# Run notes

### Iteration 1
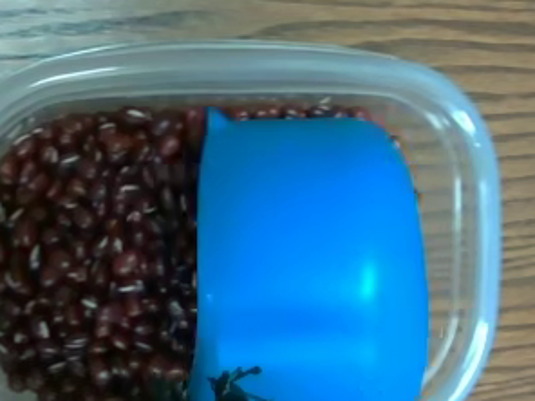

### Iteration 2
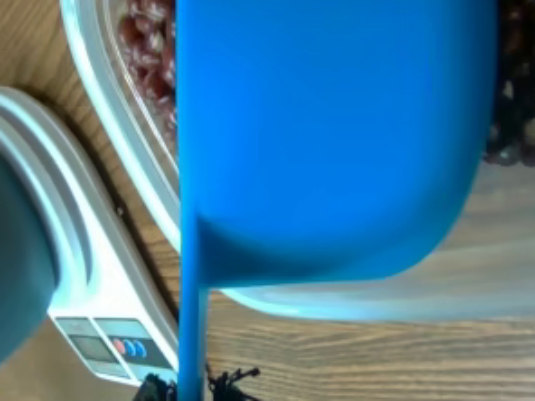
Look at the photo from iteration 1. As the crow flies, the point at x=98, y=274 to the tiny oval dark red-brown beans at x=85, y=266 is 4 mm.
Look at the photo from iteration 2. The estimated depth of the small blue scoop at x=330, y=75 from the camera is 84 mm.

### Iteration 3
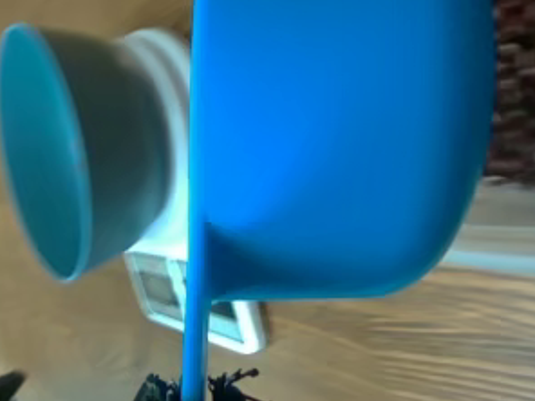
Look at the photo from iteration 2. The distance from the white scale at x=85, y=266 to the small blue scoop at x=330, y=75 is 276 mm.
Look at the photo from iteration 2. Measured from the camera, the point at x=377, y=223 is 87 mm away.

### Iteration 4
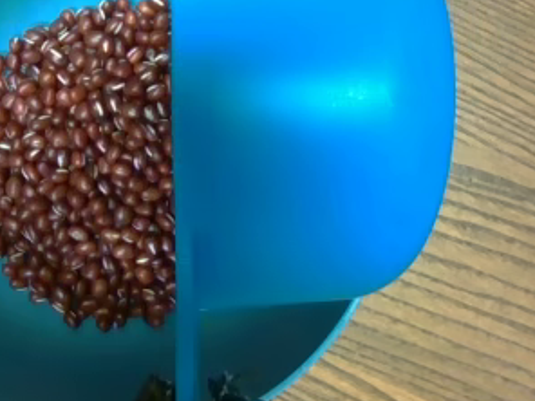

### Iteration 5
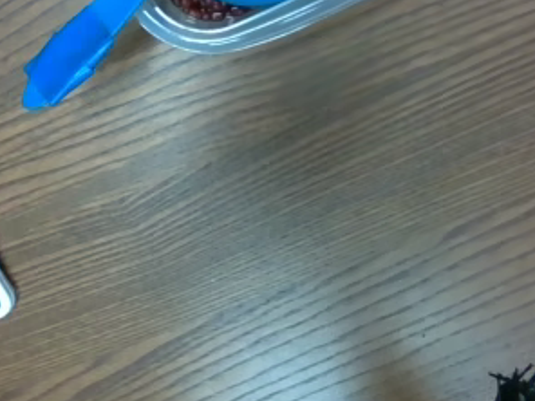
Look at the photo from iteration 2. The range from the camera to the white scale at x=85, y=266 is 329 mm.
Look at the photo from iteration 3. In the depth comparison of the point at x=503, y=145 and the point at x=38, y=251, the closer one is the point at x=503, y=145.
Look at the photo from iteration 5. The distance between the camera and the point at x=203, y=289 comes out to 360 mm.
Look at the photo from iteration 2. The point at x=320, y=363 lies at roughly 275 mm from the camera.
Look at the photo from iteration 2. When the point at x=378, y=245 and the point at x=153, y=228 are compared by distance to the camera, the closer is the point at x=378, y=245.
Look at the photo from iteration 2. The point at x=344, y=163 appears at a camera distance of 85 mm.
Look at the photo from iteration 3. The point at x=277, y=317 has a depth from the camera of 373 mm.
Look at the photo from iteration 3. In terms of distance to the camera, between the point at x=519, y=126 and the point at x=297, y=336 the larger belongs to the point at x=297, y=336.
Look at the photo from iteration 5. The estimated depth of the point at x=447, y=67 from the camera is 328 mm.
